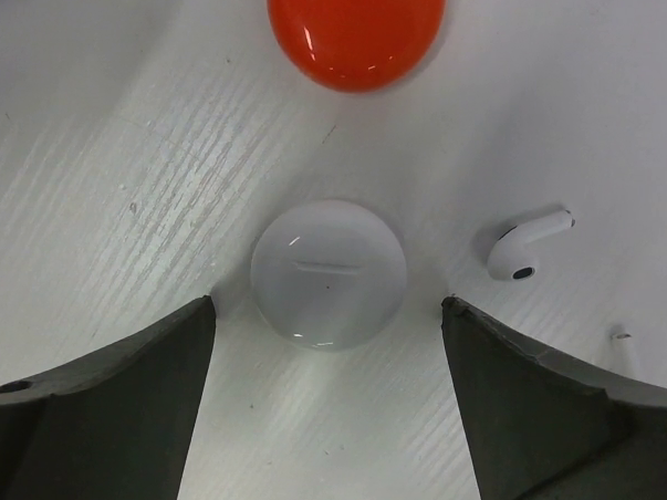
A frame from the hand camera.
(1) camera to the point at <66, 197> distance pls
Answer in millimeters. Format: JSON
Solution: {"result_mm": 143}
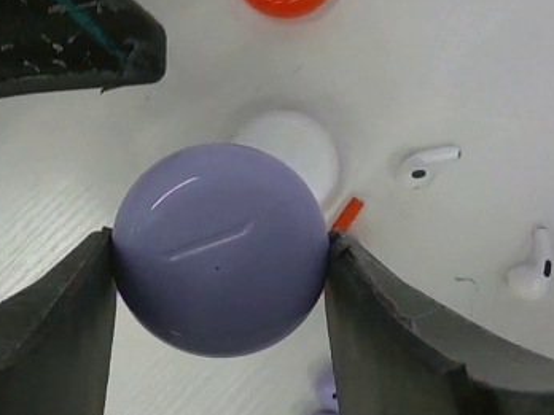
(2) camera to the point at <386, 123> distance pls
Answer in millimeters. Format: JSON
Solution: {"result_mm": 290}
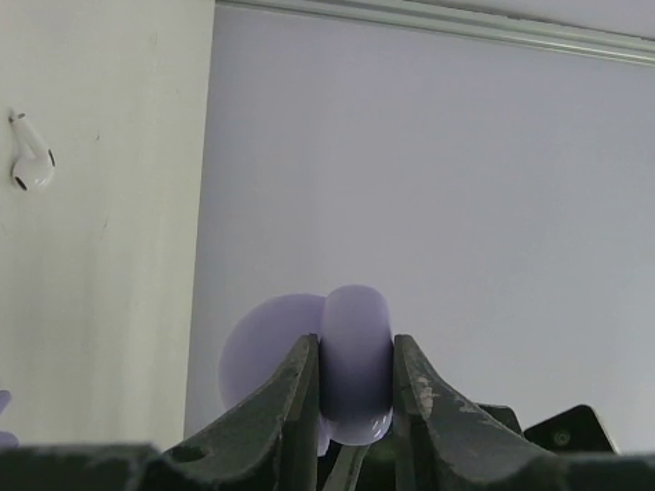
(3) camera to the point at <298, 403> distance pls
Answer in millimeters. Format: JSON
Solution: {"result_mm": 95}
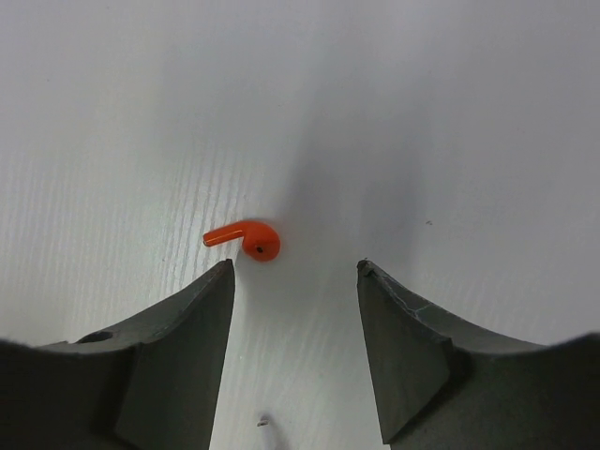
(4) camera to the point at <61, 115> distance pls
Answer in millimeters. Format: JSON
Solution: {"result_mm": 155}
